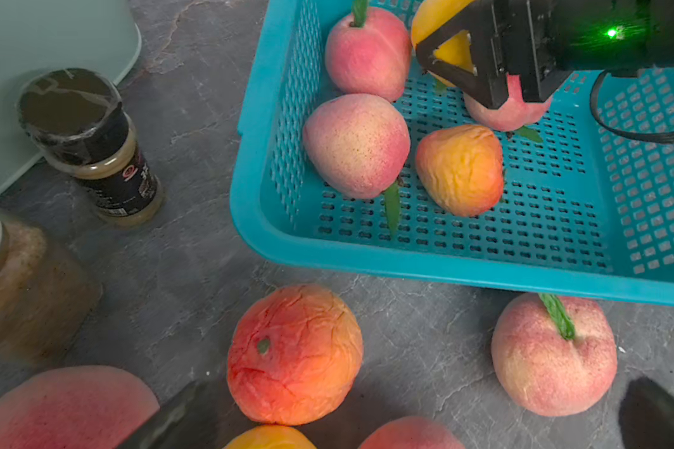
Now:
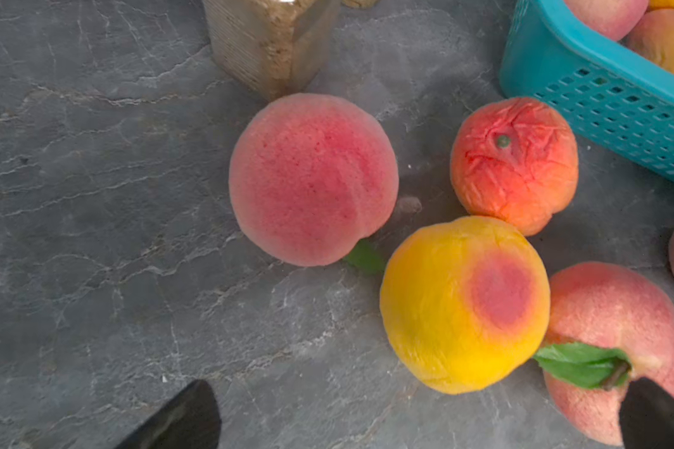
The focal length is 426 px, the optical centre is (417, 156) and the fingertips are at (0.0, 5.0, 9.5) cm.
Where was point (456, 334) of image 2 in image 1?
out of view
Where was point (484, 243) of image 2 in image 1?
out of view
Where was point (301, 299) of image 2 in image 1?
out of view
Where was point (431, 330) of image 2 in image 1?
out of view
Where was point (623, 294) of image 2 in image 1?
out of view
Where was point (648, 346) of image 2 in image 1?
out of view
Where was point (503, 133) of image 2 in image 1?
[263, 337]
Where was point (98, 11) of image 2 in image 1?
out of view
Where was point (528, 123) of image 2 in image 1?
[281, 323]
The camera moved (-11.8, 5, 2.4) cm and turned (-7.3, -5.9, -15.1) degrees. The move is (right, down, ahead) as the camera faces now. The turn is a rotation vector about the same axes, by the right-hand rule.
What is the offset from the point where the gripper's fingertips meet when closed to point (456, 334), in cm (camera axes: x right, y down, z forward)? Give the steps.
In image 1: out of view, so can't triangulate
Depth ≈ 17.0 cm
Right of the camera ≈ 1.5 cm
Down from the camera ≈ 6.6 cm
From the fingertips = (right, down, depth) - fingertips = (1.5, 6.6, 17.0) - (0.0, 5.0, 9.5) = (1.5, 1.6, 7.5) cm
Would closing now pinch that exact spot? no
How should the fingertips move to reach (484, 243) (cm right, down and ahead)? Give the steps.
In image 1: out of view, so can't triangulate
Depth ≈ 18.7 cm
Right of the camera ≈ 3.0 cm
Down from the camera ≈ 3.6 cm
From the fingertips = (right, down, depth) - fingertips = (3.0, 3.6, 18.7) - (0.0, 5.0, 9.5) = (3.0, -1.4, 9.2) cm
Would closing now pinch that exact spot? no
